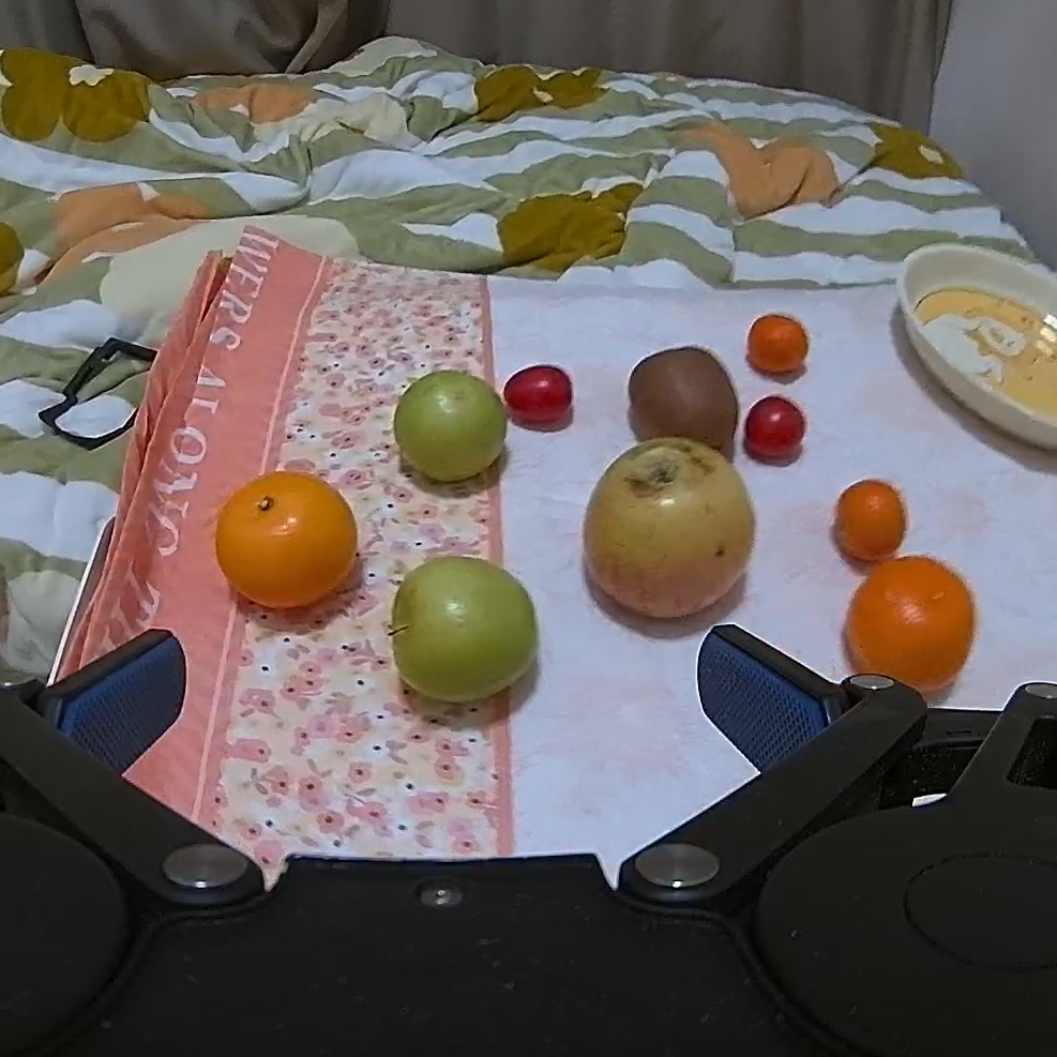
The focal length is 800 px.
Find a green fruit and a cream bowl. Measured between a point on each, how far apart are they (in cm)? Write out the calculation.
Green fruit: at (462, 614), depth ≈ 27.8 cm
Cream bowl: at (944, 266), depth ≈ 48.1 cm
Gap in the image plane ≈ 40.3 cm
Depth gap = 48.1 - 27.8 = 20.3 cm
Total distance = √(gap in the image plane² + depth gap²) = √(40.3² + 20.3²) = 45.1 cm
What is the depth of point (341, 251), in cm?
84.6
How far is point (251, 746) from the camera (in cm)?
28.9
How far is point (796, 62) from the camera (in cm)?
141.8
